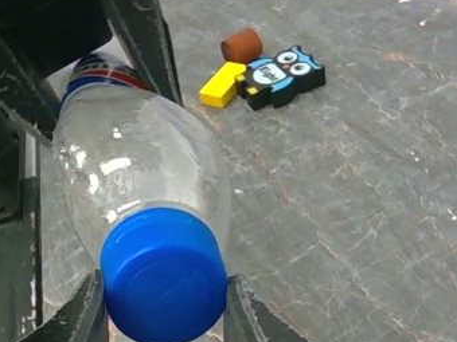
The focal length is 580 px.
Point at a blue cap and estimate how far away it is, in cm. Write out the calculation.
Location: (160, 258)
Opposite edges: (106, 291), (223, 261)
Size in the image = √((223 − 106)² + (291 − 261)²) = 121 px
True size ≈ 2.8 cm
Depth = focal length × true size ÷ size in the image = 580 × 2.8 ÷ 121 = 13.4 cm
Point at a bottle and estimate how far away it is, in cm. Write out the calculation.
Location: (144, 184)
Opposite edges: (68, 215), (227, 177)
Size in the image = √((227 − 68)² + (215 − 177)²) = 163 px
True size ≈ 4.8 cm
Depth = focal length × true size ÷ size in the image = 580 × 4.8 ÷ 163 = 17.1 cm
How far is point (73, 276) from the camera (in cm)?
42.8
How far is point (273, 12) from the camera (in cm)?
61.1
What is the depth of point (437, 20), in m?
0.53
